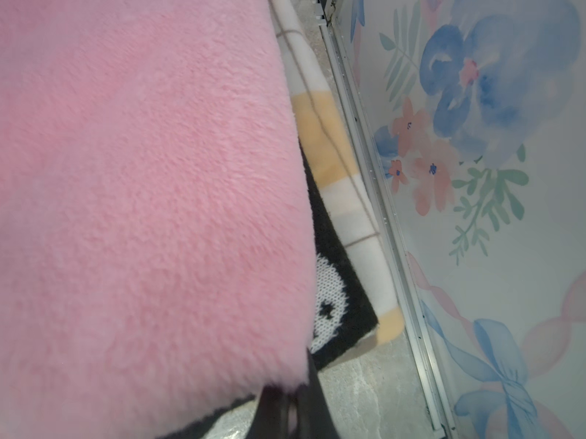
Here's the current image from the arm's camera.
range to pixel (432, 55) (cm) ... 26
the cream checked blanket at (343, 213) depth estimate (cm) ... 23
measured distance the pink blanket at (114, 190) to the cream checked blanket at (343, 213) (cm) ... 18
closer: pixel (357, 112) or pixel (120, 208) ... pixel (120, 208)
